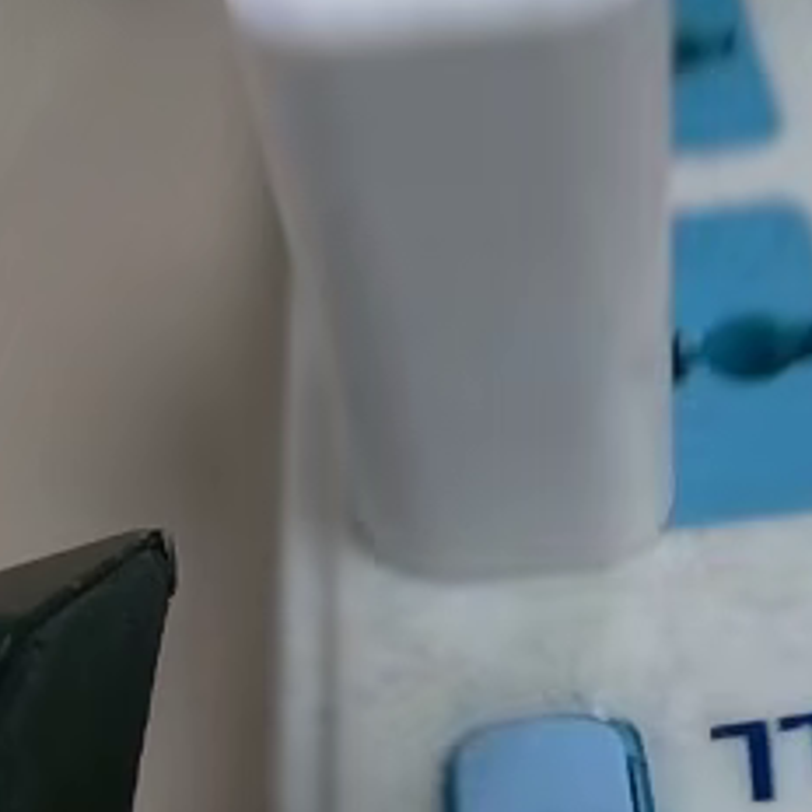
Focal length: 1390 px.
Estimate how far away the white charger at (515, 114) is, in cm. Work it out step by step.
Actual size ≈ 2.3 cm
Opposite edges: (260, 128), (669, 106)
Size in the image = sqrt((669 - 260)^2 + (128 - 106)^2) = 410 px
Distance = focal length * actual size / size in the image = 1390 * 2.3 / 410 = 7.8 cm
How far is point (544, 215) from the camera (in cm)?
7.8
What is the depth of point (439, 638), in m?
0.10
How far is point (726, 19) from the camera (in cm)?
13.9
